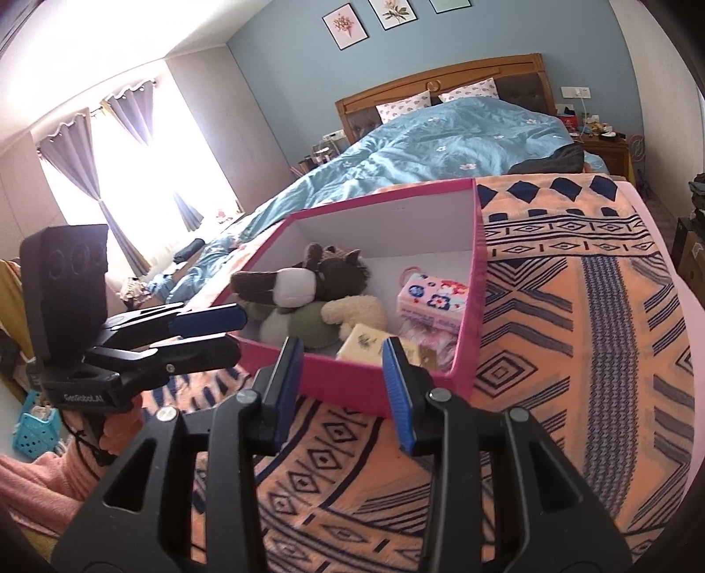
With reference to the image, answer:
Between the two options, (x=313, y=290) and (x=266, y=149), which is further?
(x=266, y=149)

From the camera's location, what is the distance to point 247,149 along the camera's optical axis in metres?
2.480

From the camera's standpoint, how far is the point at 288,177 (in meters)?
2.911

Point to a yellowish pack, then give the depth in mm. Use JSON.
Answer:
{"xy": [366, 348], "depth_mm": 197}

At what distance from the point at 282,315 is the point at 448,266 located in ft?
0.726

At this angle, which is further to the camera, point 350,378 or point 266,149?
point 266,149

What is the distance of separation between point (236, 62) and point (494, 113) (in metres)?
2.726

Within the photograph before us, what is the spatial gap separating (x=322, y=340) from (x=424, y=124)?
1.523 meters

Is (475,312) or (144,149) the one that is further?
(144,149)

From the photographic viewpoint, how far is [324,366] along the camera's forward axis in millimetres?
181

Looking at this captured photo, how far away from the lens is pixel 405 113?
1672 mm

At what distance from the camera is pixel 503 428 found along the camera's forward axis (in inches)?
2.34

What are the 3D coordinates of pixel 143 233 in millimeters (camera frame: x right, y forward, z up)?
(-1818, 1984, 401)

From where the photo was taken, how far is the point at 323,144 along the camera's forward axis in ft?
8.101

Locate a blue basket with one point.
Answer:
[35,428]

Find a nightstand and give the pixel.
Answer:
(608, 146)

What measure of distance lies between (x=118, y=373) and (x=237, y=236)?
4.054 feet

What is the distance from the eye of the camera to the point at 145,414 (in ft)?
1.139

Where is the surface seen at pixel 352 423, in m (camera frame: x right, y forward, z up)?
(0.010, 0.234, -0.141)

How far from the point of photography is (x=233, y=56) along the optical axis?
2.124m
